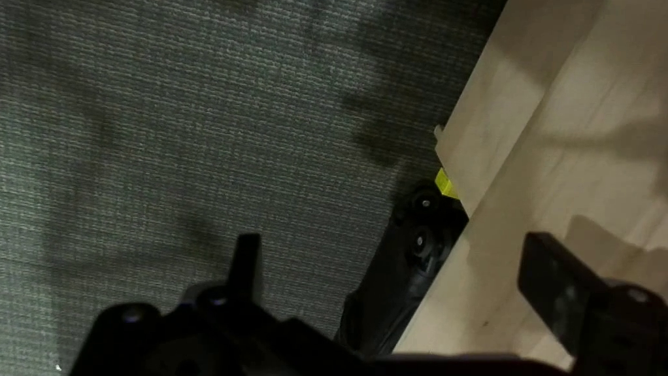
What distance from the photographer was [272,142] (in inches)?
33.23

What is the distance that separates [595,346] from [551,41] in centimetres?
45.3

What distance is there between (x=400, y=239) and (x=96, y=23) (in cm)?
56.7

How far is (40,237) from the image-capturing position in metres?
0.915

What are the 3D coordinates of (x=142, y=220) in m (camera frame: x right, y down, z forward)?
(-0.371, 0.063, 0.908)

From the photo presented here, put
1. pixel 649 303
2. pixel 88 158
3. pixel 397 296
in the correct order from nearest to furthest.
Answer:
pixel 649 303 → pixel 397 296 → pixel 88 158

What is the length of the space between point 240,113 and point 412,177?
0.329 metres

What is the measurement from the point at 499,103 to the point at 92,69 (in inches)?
24.46

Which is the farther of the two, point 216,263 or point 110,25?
point 216,263

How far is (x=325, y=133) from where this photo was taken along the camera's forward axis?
84.0 cm

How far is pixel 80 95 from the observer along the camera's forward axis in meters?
0.782

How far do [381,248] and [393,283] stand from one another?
7.2 cm

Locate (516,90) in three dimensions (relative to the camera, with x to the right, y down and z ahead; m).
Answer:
(0.189, -0.101, 0.516)

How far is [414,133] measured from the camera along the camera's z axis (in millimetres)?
845

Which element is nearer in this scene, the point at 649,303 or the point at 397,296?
the point at 649,303

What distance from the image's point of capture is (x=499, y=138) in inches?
20.04

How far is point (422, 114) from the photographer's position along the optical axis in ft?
2.724

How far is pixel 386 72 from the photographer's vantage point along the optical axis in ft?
2.608

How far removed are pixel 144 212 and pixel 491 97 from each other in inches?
25.77

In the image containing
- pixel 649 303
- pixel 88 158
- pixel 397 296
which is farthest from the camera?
pixel 88 158

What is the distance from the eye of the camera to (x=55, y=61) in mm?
751

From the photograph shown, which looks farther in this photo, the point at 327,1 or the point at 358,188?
the point at 358,188

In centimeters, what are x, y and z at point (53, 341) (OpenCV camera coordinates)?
(-64.4, 35.3, 105.4)
